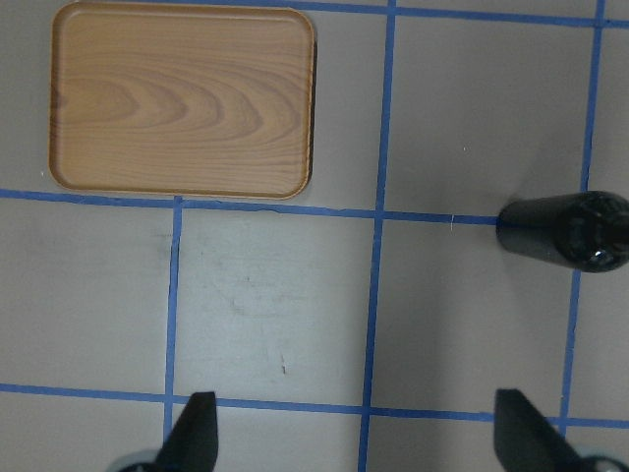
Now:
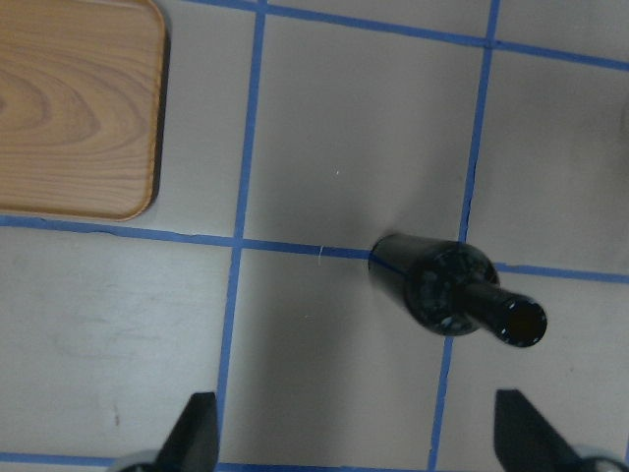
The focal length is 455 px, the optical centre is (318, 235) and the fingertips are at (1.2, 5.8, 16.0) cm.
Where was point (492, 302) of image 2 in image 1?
out of view
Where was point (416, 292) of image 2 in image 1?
[566, 236]
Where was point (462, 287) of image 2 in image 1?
[611, 225]
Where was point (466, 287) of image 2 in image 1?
[614, 224]
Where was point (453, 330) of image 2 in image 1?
[603, 265]
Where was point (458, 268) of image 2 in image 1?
[604, 211]
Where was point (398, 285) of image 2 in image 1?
[540, 237]
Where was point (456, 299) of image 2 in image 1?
[607, 235]
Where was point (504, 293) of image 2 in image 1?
out of view
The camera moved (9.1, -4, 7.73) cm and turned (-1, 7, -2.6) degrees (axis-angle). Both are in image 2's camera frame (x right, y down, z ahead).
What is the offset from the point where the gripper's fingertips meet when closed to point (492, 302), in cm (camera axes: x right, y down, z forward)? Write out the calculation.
Match in image 1: out of view, so can't triangulate
Depth by eye ≈ 26.1 cm
Right of the camera = (x − centre x) × depth ÷ focal length = (492 − 318) × 26.1 ÷ 455 = 10.0 cm
Down from the camera = (y − centre y) × depth ÷ focal length = (302 − 235) × 26.1 ÷ 455 = 3.8 cm
From the fingertips = (right, down, depth) − fingertips = (10.0, 3.8, 26.1) − (1.2, 5.8, 16.0) = (8.8, -2.0, 10.1) cm
Would the fingertips close on that exact spot? no
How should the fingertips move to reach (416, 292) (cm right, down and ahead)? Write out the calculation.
Match in image 1: (566, 236)
Lens distortion: small
Without the rotation = (566, 236) rotated by (1, -7, 2.6) degrees = (498, 238)
Parallax in x = 498 − 416 = 82 px
Pixels from centre = 498 − 318 = 180 px
Depth = (focal length × move right − pixels from centre × move ahead) ÷ parallax = (455 × 9.1 − 180 × 7.73) ÷ 82 = (4140.5 − 1391.4) ÷ 82 = 2749.1 ÷ 82 = 33.5 cm
Right of the camera = (x − centre x) × depth ÷ focal length = (416 − 318) × 33.5 ÷ 455 = 7.2 cm
Down from the camera = (y − centre y) × depth ÷ focal length = (292 − 235) × 33.5 ÷ 455 = 4.2 cm
From the fingertips = (right, down, depth) − fingertips = (7.2, 4.2, 33.5) − (1.2, 5.8, 16.0) = (6.0, -1.6, 17.5) cm
Would the fingertips close on that exact spot? no
